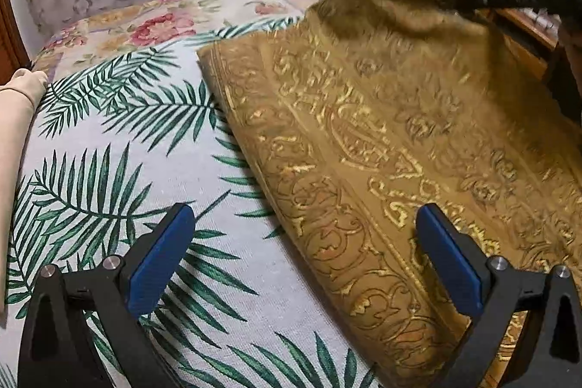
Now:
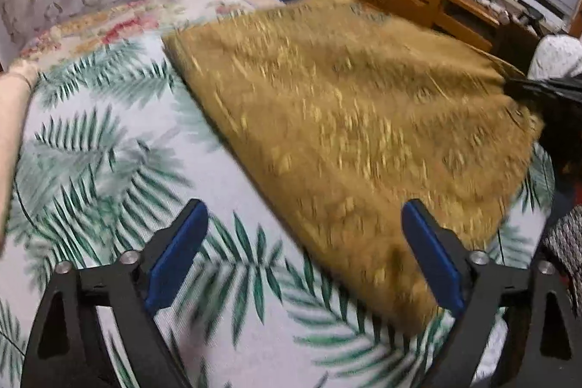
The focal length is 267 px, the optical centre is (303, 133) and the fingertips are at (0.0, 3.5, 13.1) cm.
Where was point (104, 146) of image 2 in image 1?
[119, 206]
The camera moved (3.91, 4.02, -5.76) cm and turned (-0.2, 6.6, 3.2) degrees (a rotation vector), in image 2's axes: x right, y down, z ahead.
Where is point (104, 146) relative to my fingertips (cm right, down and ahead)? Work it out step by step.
In image 1: (119, 206)
Lens distortion: too large to triangulate
Estimated depth ≈ 17.3 cm
Right of the camera ≈ -16.2 cm
Down from the camera ≈ 1.1 cm
From the fingertips = (right, down, depth) - fingertips = (-16.2, 1.1, 17.3) - (0.0, 3.5, 13.1) = (-16.2, -2.4, 4.2) cm
Between the fingers? no
